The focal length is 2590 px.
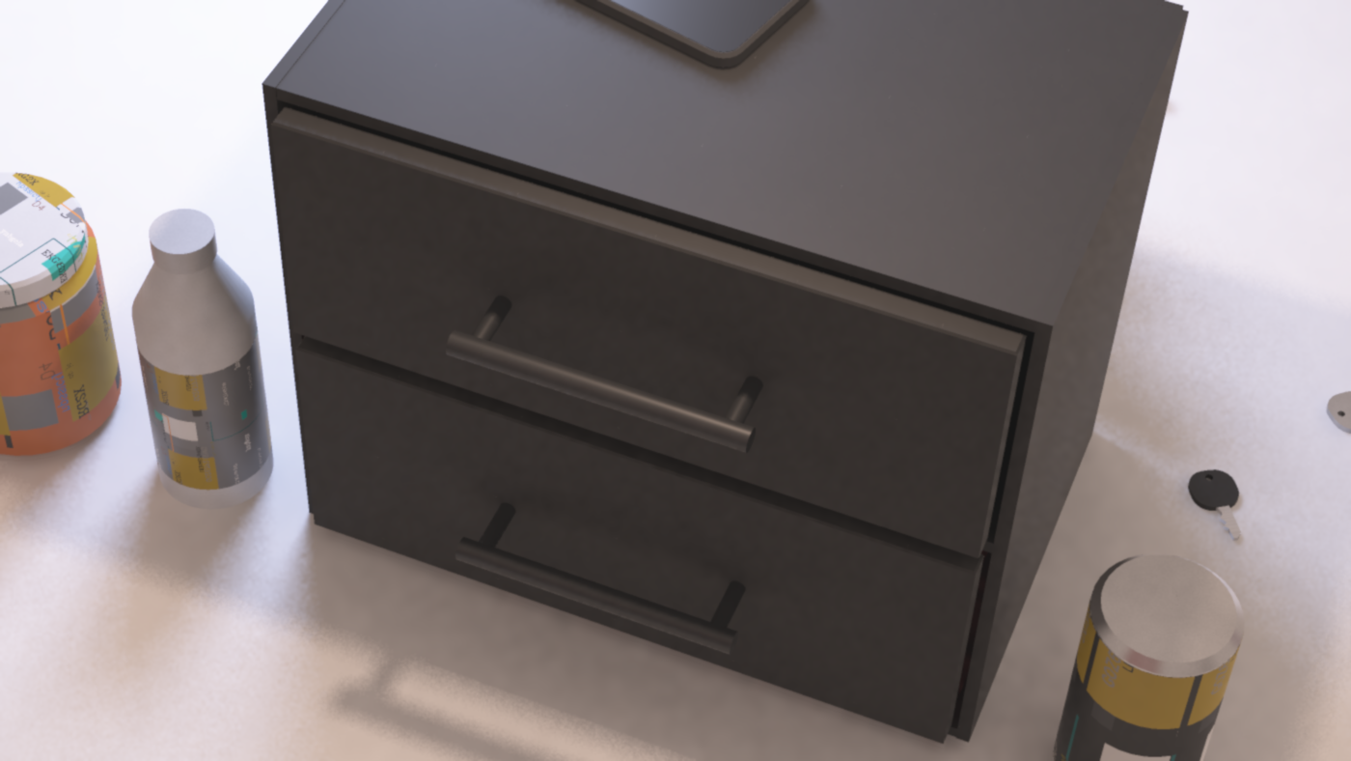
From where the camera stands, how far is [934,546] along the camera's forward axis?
1.110m

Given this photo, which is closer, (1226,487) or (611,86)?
(611,86)

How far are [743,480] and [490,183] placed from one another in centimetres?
17.3

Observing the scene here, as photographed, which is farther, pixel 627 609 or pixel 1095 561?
pixel 1095 561

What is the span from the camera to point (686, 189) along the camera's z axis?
104.5cm

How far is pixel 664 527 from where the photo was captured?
116.2 cm

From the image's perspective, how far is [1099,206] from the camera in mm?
1045

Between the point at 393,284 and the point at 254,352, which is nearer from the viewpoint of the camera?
the point at 393,284

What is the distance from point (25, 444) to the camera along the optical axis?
1290mm

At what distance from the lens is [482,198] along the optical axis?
1057mm

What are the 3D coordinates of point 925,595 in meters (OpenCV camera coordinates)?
(0.109, 0.093, 1.123)

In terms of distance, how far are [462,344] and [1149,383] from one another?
0.445 m

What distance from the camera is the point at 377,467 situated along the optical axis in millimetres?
1215

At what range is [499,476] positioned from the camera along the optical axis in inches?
46.59

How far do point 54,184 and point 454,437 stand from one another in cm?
25.2

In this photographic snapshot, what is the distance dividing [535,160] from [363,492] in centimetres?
24.7

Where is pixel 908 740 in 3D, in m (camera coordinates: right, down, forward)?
(0.108, 0.167, 1.204)

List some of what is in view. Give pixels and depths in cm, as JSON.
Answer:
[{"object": "can", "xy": [1150, 662], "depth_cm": 108.9}]
